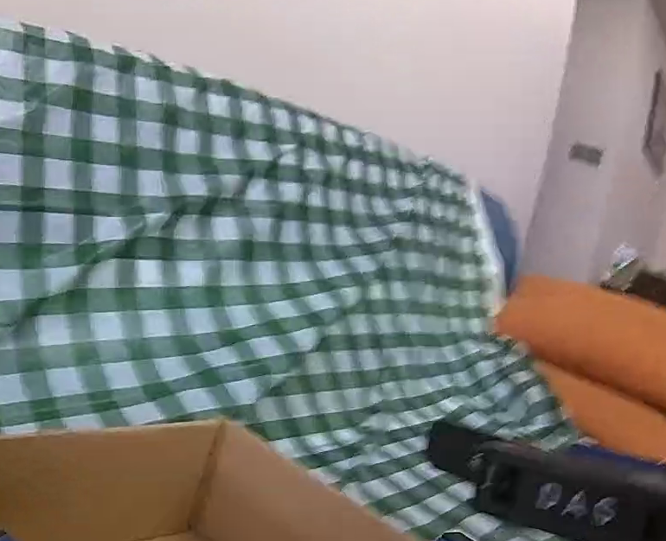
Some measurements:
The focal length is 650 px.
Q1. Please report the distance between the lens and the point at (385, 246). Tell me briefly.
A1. The distance between the lens and the point at (385, 246) is 107.0 centimetres.

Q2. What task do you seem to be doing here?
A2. I may be moving items into or out of a box on a sofa, though the photo doesn't show clearly which.

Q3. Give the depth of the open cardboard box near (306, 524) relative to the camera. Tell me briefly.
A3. From the lens, the open cardboard box near (306, 524) is about 42.3 centimetres away.

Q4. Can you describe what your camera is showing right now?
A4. I see a green and white checked cloth draped over what looks like a sofa, with part of a cardboard box and a dark object with light lettering in front, and orange cushions and a pale wall behind.

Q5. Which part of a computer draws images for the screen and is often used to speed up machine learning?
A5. The graphics card (GPU)

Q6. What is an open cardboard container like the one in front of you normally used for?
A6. It is normally used for holding, storing or carrying things.

